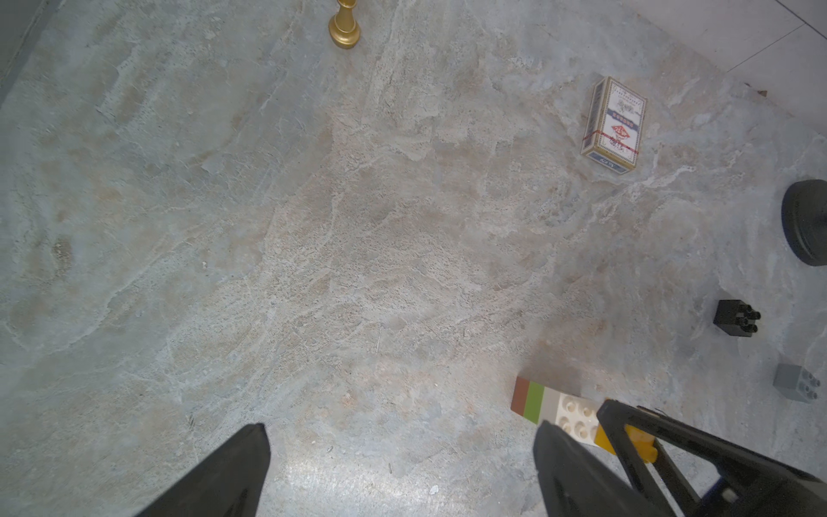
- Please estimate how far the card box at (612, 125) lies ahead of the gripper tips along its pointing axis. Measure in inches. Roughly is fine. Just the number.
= 11
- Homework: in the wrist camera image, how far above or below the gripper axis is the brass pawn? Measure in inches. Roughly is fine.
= up 6
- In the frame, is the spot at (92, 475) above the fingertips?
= no
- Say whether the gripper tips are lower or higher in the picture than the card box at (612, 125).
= lower
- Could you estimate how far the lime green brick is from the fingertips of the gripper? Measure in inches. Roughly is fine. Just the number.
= 8
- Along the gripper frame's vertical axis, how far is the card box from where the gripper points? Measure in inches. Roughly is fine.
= up 3
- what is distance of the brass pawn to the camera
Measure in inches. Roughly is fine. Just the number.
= 10
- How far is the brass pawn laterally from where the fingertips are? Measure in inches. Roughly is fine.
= left 2
